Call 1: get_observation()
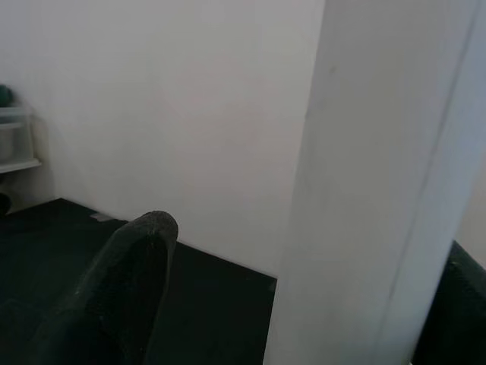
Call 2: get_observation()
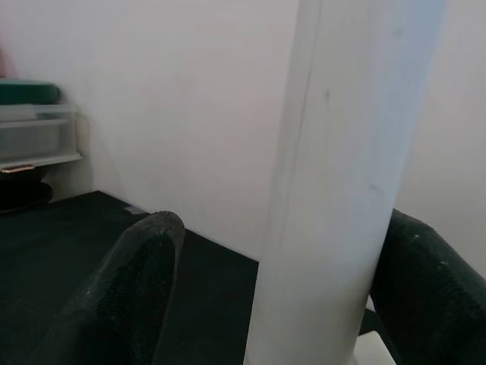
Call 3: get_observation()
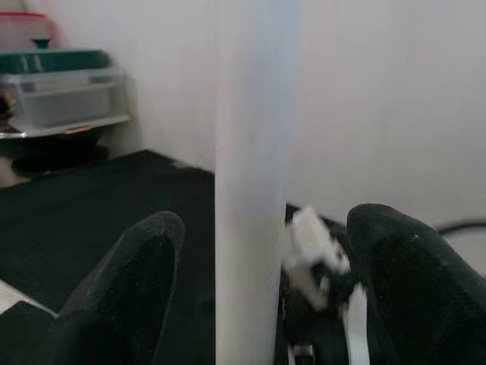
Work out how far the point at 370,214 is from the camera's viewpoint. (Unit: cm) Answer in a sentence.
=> Seen from the camera, the point at 370,214 lies at a depth of 9.1 centimetres.
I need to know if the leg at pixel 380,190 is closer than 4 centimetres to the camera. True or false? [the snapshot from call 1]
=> False.
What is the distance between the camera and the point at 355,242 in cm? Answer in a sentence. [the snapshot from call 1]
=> From where the picture was taken, the point at 355,242 is about 6.4 centimetres away.
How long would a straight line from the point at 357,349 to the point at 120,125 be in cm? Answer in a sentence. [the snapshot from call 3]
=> From the point at 357,349 to the point at 120,125 it is 100.5 centimetres.
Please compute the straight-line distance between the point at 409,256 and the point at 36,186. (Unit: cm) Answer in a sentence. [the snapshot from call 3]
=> Between the point at 409,256 and the point at 36,186, the distance is 91.9 centimetres.
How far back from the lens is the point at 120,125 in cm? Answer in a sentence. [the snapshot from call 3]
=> The point at 120,125 is at a depth of 100.6 centimetres.
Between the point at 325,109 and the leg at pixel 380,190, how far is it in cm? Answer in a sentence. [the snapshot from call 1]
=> The distance of the leg at pixel 380,190 from the point at 325,109 is about 2.0 centimetres.
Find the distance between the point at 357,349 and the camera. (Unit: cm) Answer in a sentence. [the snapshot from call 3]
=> The point at 357,349 is at a depth of 15.9 centimetres.
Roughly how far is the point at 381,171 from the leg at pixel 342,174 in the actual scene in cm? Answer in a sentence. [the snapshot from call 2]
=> Measured in 3D, the distance from the point at 381,171 to the leg at pixel 342,174 is 0.9 centimetres.
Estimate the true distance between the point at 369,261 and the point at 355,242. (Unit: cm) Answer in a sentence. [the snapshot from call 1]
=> The 3D distance between the point at 369,261 and the point at 355,242 comes to 0.5 centimetres.
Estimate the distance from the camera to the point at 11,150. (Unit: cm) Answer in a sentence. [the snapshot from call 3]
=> Relative to the camera, the point at 11,150 sits at a depth of 87.8 centimetres.
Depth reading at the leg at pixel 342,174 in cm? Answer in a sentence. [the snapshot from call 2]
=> The camera is separated from the leg at pixel 342,174 by 6.7 centimetres.
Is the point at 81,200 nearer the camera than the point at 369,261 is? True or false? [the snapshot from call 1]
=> False.
